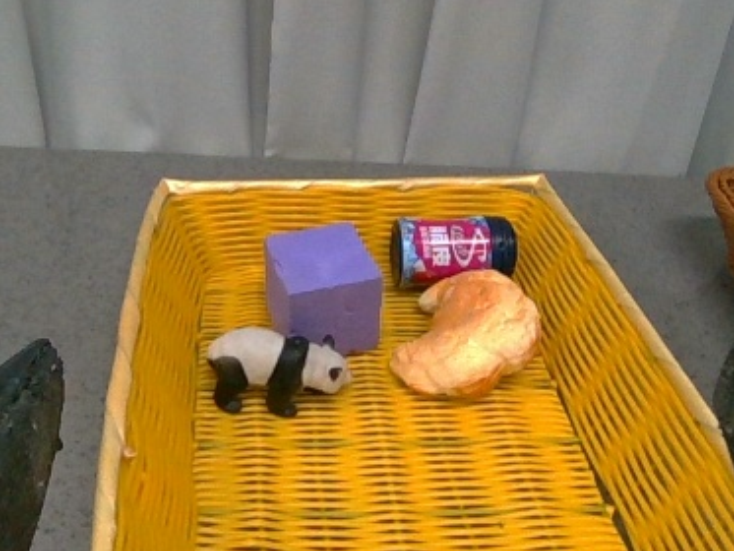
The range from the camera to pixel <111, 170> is sixty-six centimetres.
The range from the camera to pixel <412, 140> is sixty-nine centimetres.
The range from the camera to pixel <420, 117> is sixty-eight centimetres.
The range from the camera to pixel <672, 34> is sixty-five centimetres.
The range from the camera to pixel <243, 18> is sixty-two centimetres.
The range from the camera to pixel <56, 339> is forty-nine centimetres.
